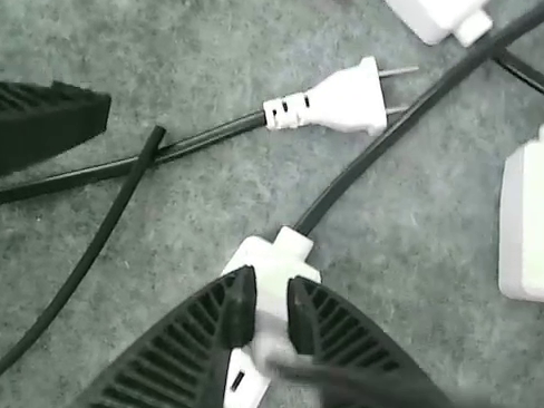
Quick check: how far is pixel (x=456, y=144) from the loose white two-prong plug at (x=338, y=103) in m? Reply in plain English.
They're about 0.05 m apart.
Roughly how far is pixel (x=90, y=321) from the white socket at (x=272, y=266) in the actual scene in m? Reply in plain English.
They're about 0.07 m apart.
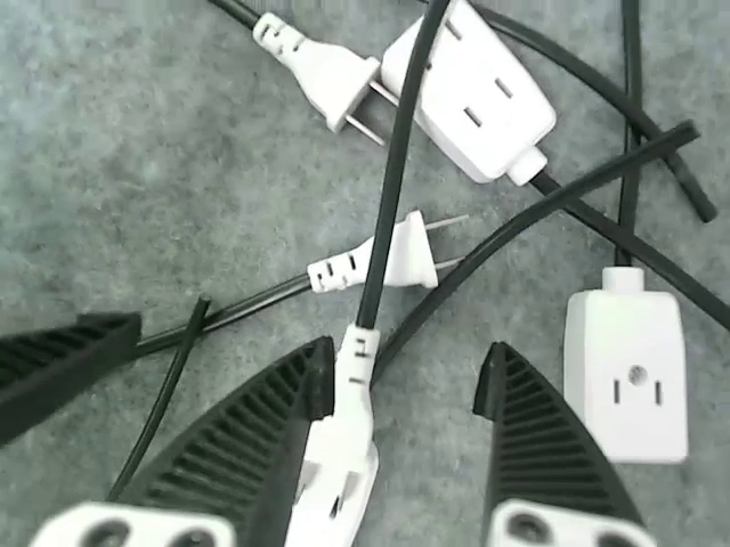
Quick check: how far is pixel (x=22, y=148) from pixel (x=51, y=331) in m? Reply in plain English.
They're about 0.09 m apart.
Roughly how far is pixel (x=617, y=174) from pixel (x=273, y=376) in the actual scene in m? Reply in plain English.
They're about 0.12 m apart.
